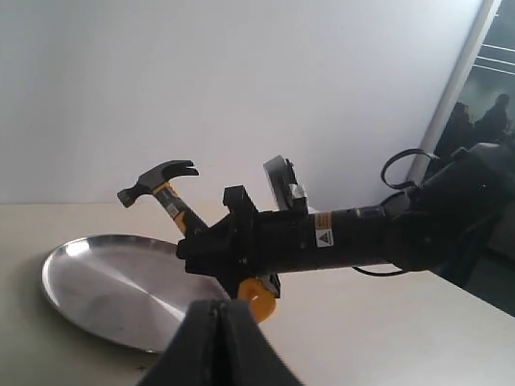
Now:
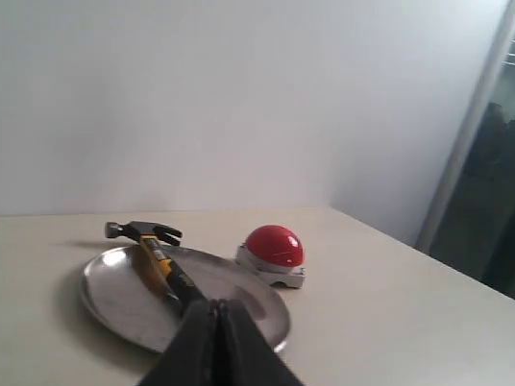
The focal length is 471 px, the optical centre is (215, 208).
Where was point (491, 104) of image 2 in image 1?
[458, 104]
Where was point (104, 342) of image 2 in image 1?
[65, 334]
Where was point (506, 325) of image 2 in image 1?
[467, 320]
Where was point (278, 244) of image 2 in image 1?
hidden
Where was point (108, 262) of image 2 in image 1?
[70, 253]
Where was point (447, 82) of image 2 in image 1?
[417, 81]
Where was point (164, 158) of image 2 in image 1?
[134, 147]
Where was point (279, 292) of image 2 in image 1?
hidden
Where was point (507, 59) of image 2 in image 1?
[476, 61]
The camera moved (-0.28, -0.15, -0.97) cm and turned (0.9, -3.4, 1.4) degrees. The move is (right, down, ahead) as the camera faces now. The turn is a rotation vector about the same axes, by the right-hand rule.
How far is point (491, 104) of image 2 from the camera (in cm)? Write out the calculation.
Match in image 1: (458, 104)
Lens distortion: small
With the camera's turn undone = (458, 104) rotated by (-0.9, 3.4, -1.4) degrees = (491, 102)
Parallax in y = 102 - 104 = -2 px, too small to triangulate
Depth by eye ≈ 117.5 cm
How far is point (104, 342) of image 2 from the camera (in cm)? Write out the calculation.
Match in image 1: (65, 334)
Lens distortion: small
With the camera's turn undone = (65, 334) rotated by (-0.9, 3.4, -1.4) degrees = (98, 343)
Parallax in x = 98 - 104 = -6 px, too small to triangulate
Depth by eye ≈ 46.8 cm
